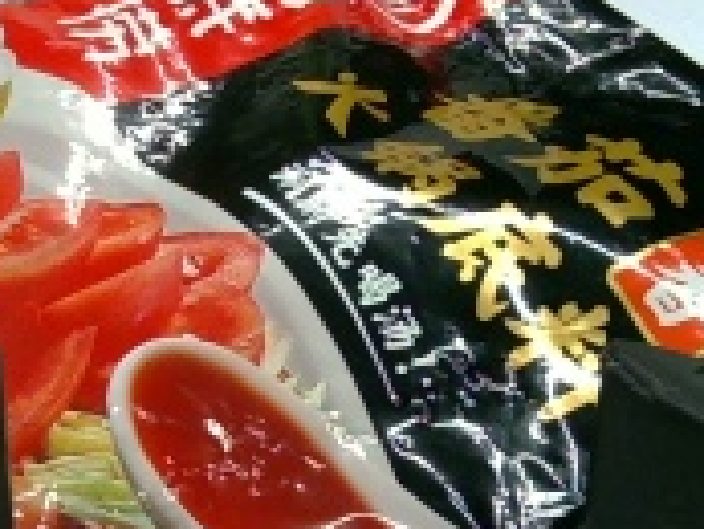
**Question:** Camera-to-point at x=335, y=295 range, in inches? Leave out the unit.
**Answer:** 5

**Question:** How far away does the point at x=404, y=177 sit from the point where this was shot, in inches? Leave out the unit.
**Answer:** 6

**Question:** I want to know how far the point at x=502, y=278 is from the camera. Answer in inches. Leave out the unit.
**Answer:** 5

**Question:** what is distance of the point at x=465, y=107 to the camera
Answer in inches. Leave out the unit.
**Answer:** 7

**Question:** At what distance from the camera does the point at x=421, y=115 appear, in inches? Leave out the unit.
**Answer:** 6

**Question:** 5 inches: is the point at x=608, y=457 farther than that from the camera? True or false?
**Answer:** false

